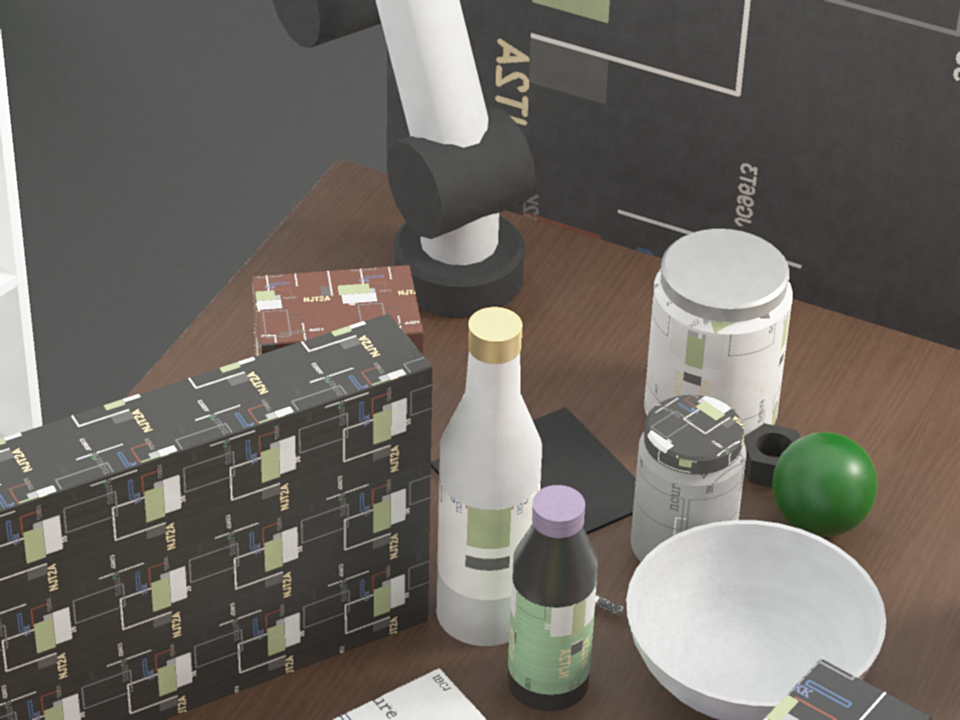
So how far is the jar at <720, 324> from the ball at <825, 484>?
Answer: Around 0.12 meters.
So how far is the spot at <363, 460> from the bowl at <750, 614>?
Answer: Around 0.28 meters.
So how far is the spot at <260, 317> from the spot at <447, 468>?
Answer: Around 0.15 meters.
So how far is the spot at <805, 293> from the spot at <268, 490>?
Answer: Around 0.65 meters.
